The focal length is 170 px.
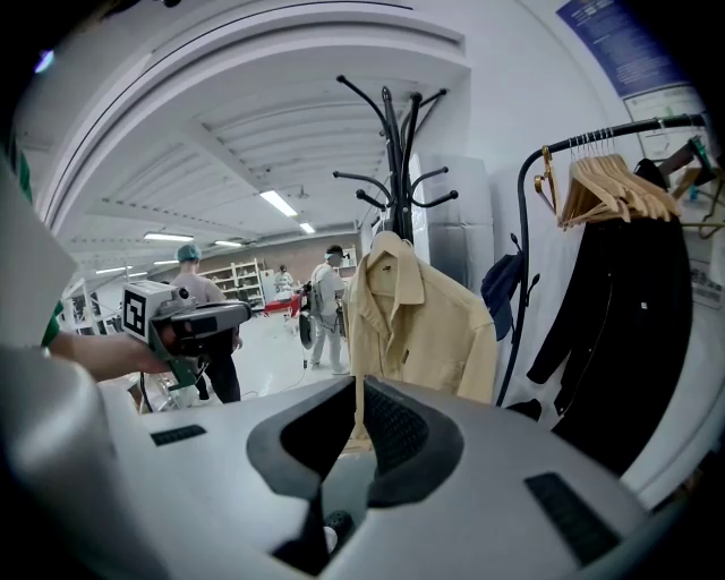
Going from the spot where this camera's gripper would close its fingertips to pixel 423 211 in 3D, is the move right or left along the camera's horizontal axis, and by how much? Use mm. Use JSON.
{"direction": "right", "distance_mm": 268}

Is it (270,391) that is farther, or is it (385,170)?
(385,170)

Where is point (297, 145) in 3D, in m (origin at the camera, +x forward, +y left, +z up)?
(1.549, 0.743, 1.727)

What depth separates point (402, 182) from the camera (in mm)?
365

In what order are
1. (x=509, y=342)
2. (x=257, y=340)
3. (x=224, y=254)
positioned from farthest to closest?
(x=224, y=254) → (x=257, y=340) → (x=509, y=342)

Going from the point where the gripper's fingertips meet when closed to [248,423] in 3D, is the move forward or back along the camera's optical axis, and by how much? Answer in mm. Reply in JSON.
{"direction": "back", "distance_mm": 59}

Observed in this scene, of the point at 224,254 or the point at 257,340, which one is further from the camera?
the point at 224,254

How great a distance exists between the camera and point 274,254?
13.902 feet

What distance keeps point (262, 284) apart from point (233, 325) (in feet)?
15.436

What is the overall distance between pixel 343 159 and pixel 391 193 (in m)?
2.347

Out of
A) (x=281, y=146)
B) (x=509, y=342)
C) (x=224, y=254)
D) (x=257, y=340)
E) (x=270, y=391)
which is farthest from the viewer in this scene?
(x=224, y=254)

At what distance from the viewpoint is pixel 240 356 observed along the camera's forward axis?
269.2cm

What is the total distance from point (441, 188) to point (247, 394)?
2792 mm

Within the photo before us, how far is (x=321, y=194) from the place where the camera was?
3098 millimetres

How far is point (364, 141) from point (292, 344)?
137.42 inches

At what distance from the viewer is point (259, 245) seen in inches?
163.17

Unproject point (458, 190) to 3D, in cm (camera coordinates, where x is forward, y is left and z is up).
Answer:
(63.3, -42.7, 45.9)

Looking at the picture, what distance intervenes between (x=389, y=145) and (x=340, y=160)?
2294mm

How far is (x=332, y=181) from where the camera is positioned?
2.691m

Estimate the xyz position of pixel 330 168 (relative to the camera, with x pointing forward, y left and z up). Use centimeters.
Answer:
(221.8, 47.1, 190.0)

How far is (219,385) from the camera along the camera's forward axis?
22.8 centimetres

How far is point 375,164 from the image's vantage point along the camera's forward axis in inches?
91.08

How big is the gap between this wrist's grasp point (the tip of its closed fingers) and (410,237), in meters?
0.392

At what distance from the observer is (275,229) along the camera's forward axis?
13.755ft

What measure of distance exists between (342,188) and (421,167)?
2.955 m

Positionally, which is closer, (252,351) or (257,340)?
(252,351)

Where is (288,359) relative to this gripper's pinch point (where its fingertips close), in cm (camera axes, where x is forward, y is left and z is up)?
(255.2, 122.4, -104.3)
